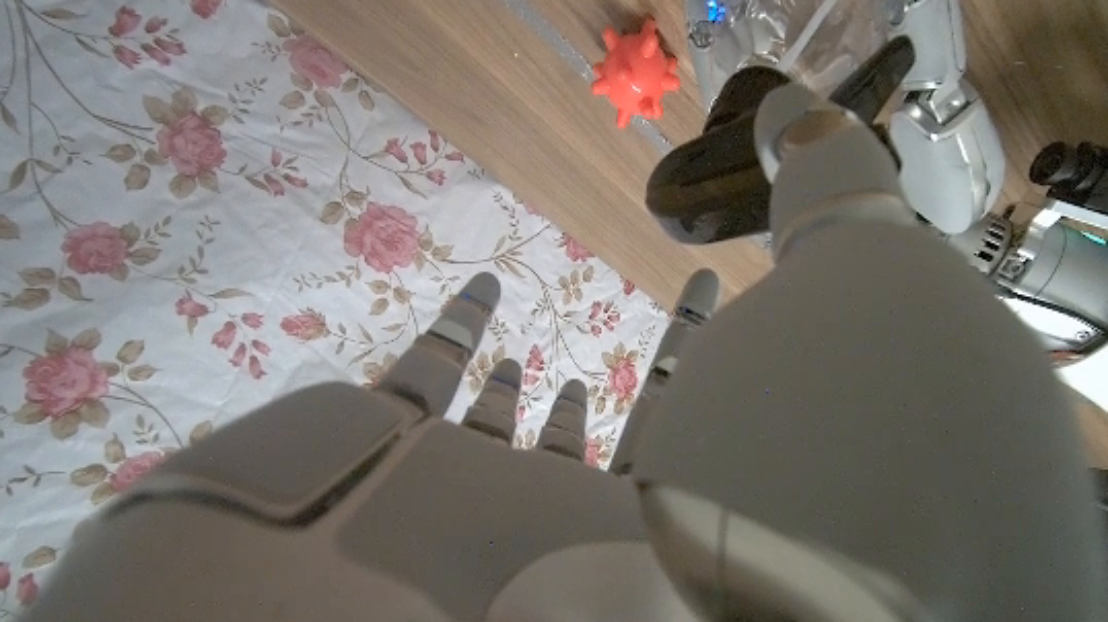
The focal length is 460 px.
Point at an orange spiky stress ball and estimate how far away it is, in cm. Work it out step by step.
Pixel: (637, 71)
Endpoints: (592, 83), (676, 62)
Size in the image = √((676 − 592)² + (83 − 62)²) = 87 px
Actual size ≈ 6.5 cm
Distance = focal length × actual size ÷ size in the image = 460 × 6.5 ÷ 87 = 34.4 cm
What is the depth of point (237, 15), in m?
0.495
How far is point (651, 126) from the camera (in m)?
0.428
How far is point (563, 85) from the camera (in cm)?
42.7
